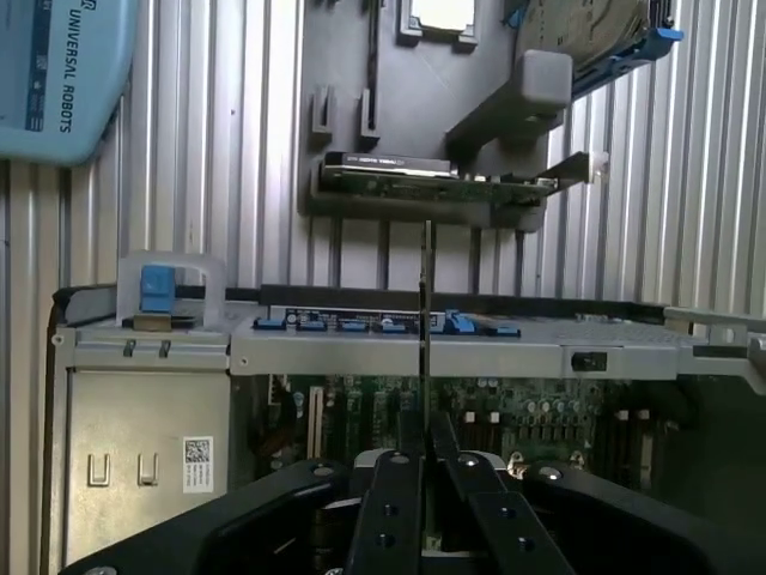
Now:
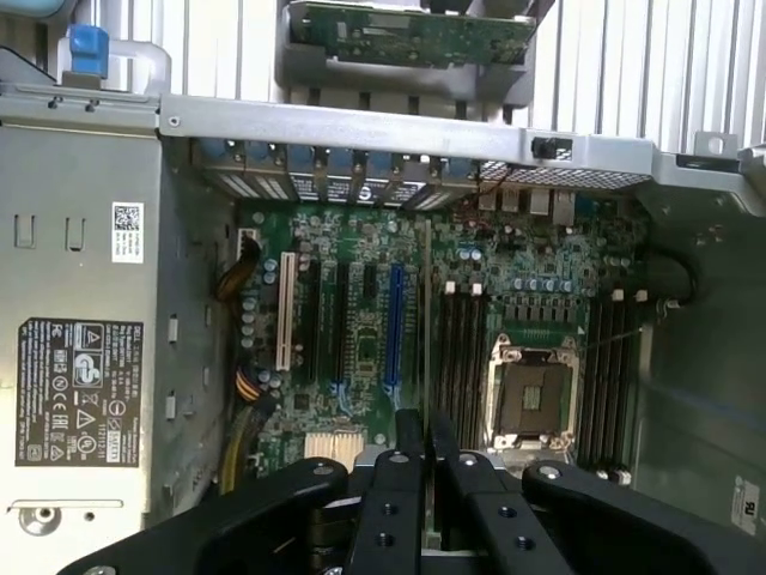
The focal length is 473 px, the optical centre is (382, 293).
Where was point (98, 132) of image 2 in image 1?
[170, 372]
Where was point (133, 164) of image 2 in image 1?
[203, 400]
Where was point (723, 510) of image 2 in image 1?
out of view
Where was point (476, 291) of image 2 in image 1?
[494, 420]
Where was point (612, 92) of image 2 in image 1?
[615, 214]
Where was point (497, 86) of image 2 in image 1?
[511, 217]
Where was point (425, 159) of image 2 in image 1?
hidden
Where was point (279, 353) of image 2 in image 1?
hidden
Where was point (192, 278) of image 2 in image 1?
[240, 460]
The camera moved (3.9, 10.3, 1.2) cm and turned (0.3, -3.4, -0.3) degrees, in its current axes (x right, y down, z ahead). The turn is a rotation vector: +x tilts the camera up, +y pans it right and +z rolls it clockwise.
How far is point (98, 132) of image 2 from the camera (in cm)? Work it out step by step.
Match in image 1: (170, 372)
Lens distortion: small
Corrected for the turn = (170, 372) rotated by (-0.3, 3.4, 0.3) degrees = (202, 372)
Parallax in y = 372 - 132 = 240 px
Pixels from centre = 372 - 293 = 79 px
Depth = (focal length * move down - pixels from centre * move ahead) / parallax = (473 * 10.3 - 79 * 1.2) / 240 = (4871.9 - 94.8) / 240 = 4777.1 / 240 = 19.9 cm
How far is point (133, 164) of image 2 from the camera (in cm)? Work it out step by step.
Match in image 1: (203, 400)
Lens distortion: small
Corrected for the turn = (203, 400) rotated by (-0.3, 3.4, 0.3) degrees = (234, 400)
Parallax in y = 400 - 164 = 236 px
Pixels from centre = 400 - 293 = 107 px
Depth = (focal length * move down - pixels from centre * move ahead) / parallax = (473 * 10.3 - 107 * 1.2) / 236 = (4871.9 - 128.4) / 236 = 4743.5 / 236 = 20.1 cm
